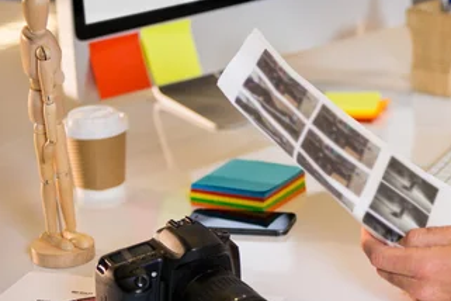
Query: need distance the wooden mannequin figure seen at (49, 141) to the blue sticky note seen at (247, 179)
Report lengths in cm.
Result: Roughly 26 centimetres.
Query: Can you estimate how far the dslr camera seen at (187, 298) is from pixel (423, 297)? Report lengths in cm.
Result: approx 23 centimetres
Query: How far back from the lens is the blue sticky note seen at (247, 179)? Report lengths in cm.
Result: Looks like 194 centimetres.
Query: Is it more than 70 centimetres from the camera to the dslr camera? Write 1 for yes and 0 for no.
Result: 1
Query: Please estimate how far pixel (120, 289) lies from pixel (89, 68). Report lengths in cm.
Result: Estimated: 50 centimetres.
